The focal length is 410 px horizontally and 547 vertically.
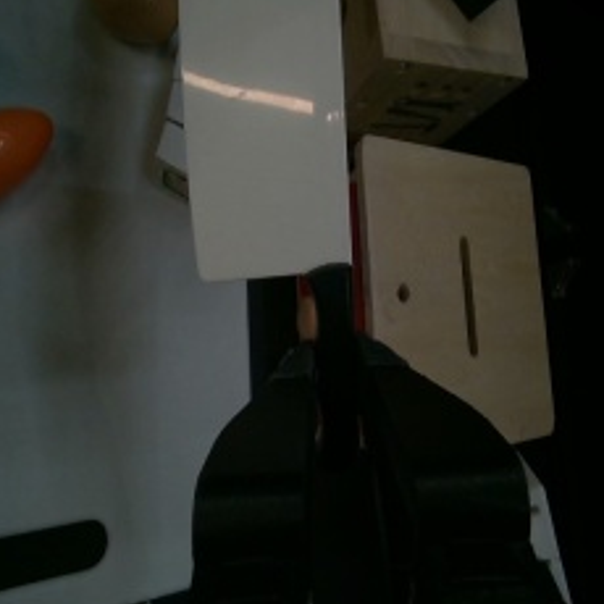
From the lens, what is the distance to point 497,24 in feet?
1.002

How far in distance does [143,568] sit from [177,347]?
10.4cm

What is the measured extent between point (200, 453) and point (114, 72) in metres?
0.207

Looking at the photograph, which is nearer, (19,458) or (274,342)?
(19,458)

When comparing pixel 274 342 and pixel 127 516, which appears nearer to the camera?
pixel 127 516

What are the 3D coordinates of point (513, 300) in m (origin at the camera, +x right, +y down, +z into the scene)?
(0.171, -0.001, 0.326)

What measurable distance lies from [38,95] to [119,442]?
0.174 meters

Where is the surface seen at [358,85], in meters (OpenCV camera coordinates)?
(0.039, -0.112, 0.283)

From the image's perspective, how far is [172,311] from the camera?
284mm

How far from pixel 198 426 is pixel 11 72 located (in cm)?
20.6

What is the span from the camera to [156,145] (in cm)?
29.6

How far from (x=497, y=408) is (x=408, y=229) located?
12.3 cm

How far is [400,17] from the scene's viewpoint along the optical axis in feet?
0.861

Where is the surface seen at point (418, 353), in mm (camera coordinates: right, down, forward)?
(80, 26, 279)

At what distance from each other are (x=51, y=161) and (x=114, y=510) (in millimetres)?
169

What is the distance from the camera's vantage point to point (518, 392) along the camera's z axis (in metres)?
0.315

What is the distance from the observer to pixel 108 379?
0.861 feet

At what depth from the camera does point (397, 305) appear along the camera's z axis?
0.276 m

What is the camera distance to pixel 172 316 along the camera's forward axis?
0.284 meters

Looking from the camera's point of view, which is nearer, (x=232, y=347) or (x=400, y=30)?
(x=400, y=30)

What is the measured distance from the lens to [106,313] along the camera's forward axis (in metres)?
0.267
